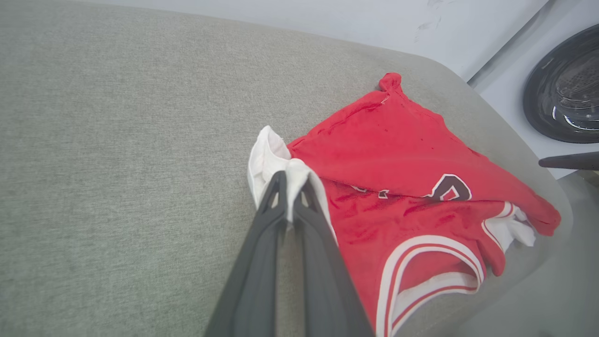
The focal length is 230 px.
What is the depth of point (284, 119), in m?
0.263
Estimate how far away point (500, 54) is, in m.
1.021
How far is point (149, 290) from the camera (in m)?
0.144
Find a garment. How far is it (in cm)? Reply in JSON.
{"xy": [431, 208], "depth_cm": 24.7}
